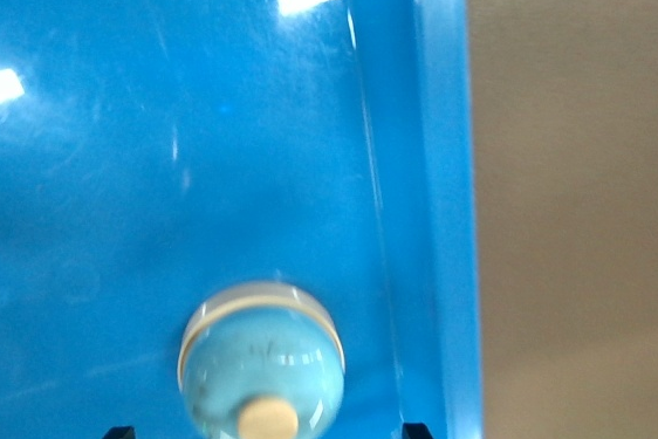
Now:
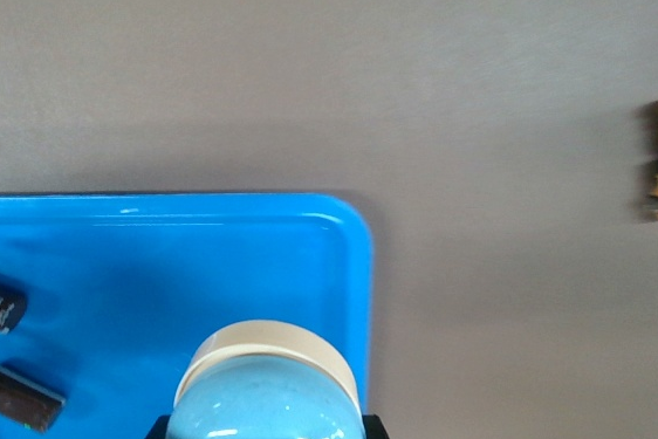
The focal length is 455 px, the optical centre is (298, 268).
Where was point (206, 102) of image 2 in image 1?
out of view
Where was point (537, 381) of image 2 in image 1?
out of view
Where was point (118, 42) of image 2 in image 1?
out of view
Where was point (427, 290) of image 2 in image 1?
[556, 13]
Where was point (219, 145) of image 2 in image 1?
out of view
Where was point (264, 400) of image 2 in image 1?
moved
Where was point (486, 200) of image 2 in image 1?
out of view
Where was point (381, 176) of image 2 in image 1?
out of view
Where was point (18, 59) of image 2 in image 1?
out of view
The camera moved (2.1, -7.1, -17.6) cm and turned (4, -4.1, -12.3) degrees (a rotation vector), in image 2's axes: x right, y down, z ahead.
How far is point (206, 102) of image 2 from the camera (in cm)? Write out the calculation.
Match in image 1: out of view, so can't triangulate
Depth by eye ≈ 29.3 cm
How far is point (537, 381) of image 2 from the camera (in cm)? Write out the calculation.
Match in image 1: out of view, so can't triangulate
Depth by eye ≈ 34.6 cm
